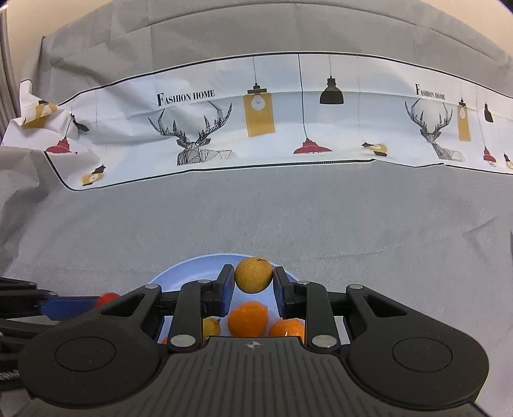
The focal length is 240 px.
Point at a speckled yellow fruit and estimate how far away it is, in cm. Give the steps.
Position in the image: (253, 276)
Opposite edges: (253, 294), (254, 257)
Apparent size = sqrt((254 - 253)^2 + (294 - 257)^2) = 37 px
Real size: about 2.3 cm
Distance from the camera = focal length * real size / apparent size = 240 * 2.3 / 37 = 14.9 cm
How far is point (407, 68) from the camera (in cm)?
42.5
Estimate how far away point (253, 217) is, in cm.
34.5
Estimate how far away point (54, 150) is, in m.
0.35
